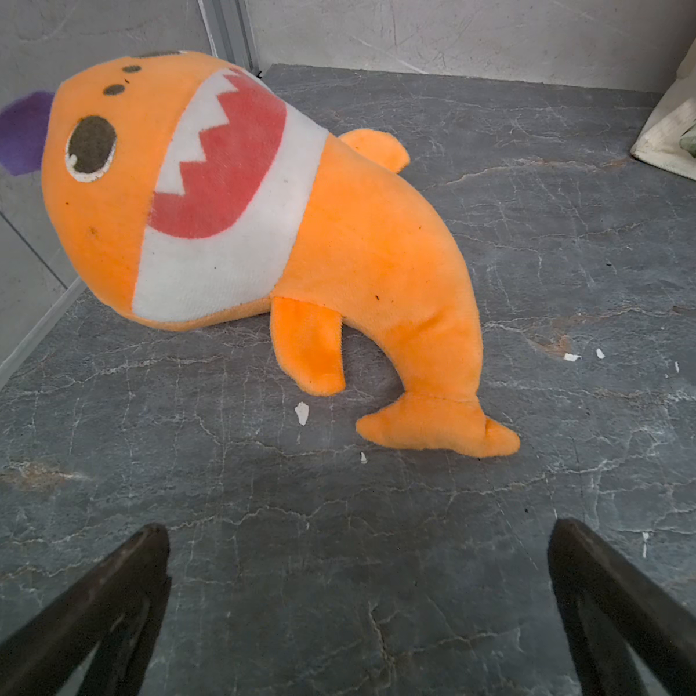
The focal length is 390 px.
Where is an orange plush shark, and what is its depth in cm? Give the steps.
Position in the image: (348, 241)
Opposite edges: (48, 123), (481, 343)
Apparent span = √((481 - 48)² + (343 - 123)²) = 486 px
True span ≈ 18.7 cm
Depth = focal length × true span / apparent span = 390 × 18.7 / 486 = 15.0 cm
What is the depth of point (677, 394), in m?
0.17
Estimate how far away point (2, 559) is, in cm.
14.9
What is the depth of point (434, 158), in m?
0.28
